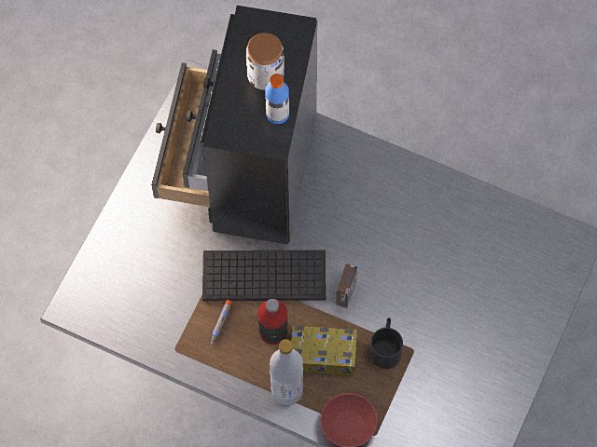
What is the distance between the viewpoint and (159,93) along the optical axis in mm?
5447

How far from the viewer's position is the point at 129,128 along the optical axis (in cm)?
539.7

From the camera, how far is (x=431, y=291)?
4.403 m

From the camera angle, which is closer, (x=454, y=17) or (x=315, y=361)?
(x=315, y=361)

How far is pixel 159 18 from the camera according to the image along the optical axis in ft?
18.232

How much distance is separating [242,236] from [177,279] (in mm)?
195

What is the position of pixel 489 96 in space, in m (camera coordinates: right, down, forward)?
(0.576, -0.384, 5.437)

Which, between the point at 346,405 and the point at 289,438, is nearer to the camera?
the point at 346,405

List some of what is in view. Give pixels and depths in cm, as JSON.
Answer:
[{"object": "keyboard", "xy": [264, 275], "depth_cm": 440.4}]

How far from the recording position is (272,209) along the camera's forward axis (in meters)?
4.287

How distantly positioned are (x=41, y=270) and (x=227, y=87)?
131.7 cm

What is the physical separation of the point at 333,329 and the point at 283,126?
539mm

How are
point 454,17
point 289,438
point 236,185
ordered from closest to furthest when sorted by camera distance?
point 236,185
point 289,438
point 454,17

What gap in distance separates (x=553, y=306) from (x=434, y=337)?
30.3 cm

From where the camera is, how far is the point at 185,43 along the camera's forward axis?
5519mm

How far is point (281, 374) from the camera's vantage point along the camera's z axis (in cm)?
410.7

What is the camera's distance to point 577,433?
4.994m

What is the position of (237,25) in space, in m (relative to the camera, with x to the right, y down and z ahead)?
(-0.142, -0.460, 4.180)
